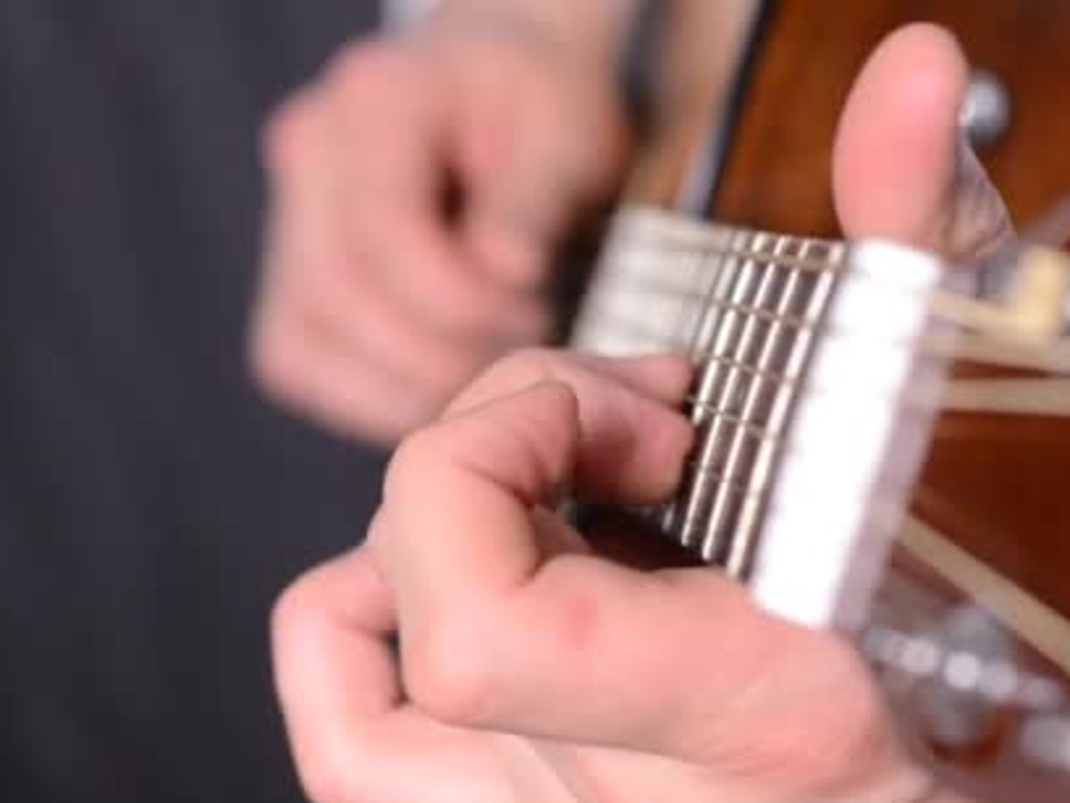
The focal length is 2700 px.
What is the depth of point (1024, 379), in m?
0.32
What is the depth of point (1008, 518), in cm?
32.4
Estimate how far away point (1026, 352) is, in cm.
31.6
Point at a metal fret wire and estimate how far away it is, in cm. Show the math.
Position in the image: (735, 371)
Edges: (719, 560), (746, 232)
Size in pixels = √((746 - 719)² + (560 - 232)²) = 329 px
Physical size ≈ 4.5 cm
Depth = focal length × physical size / size in pixels = 2700 × 4.5 / 329 = 36.9 cm
